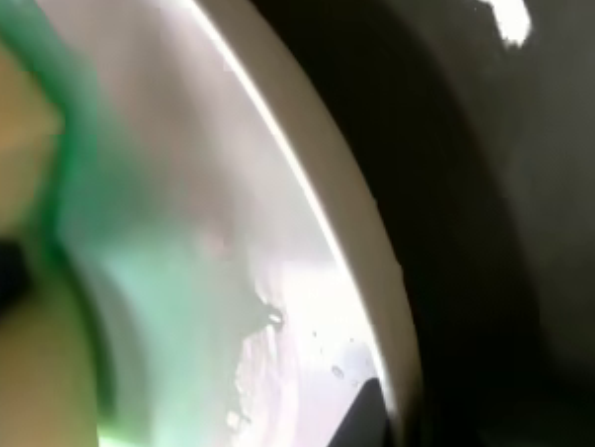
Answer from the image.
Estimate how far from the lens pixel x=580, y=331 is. 8.4 centimetres
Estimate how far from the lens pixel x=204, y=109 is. 12.3 centimetres
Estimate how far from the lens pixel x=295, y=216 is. 11.3 centimetres
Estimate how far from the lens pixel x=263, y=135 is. 11.2 centimetres
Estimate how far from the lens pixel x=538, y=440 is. 9.4 centimetres
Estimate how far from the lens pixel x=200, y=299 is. 14.5 centimetres
